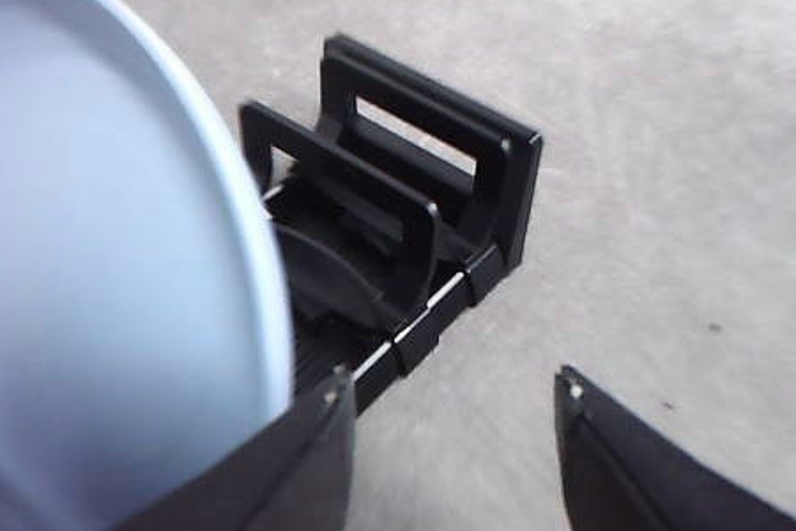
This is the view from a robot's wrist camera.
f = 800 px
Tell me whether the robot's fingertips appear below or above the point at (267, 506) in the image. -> above
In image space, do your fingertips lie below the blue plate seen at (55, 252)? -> yes
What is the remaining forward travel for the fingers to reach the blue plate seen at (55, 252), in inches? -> about 4.1in
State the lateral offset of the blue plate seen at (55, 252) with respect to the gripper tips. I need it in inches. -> 4.6in left
